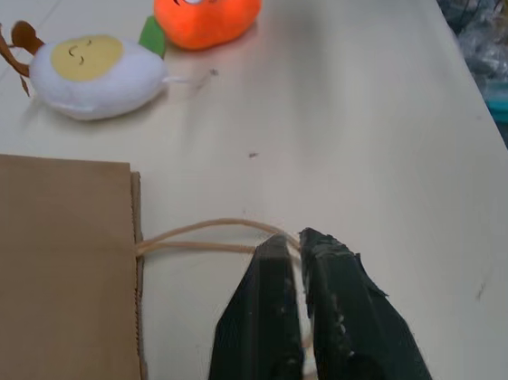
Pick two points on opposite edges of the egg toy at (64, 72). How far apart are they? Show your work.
Actual size ≈ 12.3 cm
Opposite edges: (9, 64), (164, 88)
Apparent size = sqrt((164 - 9)^2 + (88 - 64)^2) = 157 px
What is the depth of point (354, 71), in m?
0.28
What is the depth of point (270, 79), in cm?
27.7
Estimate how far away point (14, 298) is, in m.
0.15
